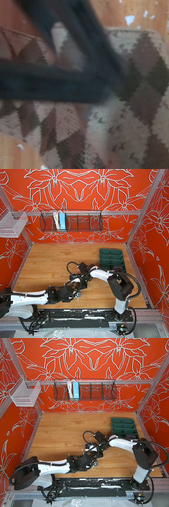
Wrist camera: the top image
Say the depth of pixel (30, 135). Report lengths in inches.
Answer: approximately 7.7 inches
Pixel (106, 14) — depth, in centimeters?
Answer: approximately 14.0 centimeters
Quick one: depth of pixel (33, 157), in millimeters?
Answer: approximately 206 millimeters
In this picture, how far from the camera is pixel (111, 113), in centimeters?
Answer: approximately 8.0 centimeters
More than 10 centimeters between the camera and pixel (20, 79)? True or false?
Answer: false
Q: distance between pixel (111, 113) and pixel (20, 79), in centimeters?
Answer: approximately 3.3 centimeters
